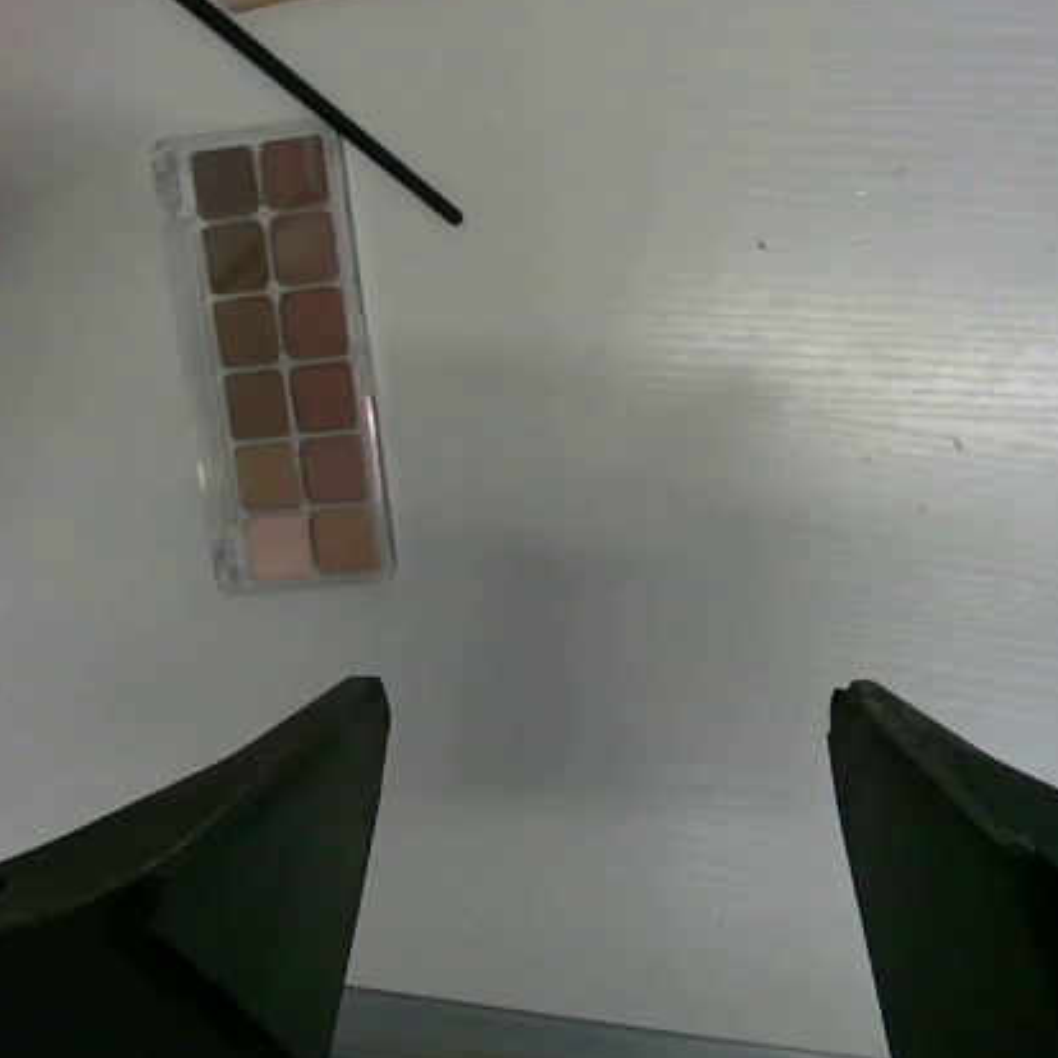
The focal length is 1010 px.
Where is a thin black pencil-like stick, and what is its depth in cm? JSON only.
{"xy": [233, 34], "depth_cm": 27.9}
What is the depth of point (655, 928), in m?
0.307
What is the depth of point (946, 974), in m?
0.099
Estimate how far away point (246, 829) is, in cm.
9.3
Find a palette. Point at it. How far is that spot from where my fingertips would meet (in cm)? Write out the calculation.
Where the fingertips would meet: pixel (605, 698), depth ≈ 14.9 cm
Palette: pixel (256, 200), depth ≈ 28.6 cm
Ahead = object depth - fingertip depth = 28.6 - 14.9 = 13.7 cm
Right of the fingertips ≈ -10.2 cm
Down from the fingertips ≈ -12.2 cm
Total distance = √(ahead² + right² + down²) = √(13.7² + (-10.2)² + (-12.2)²) = 21.0 cm
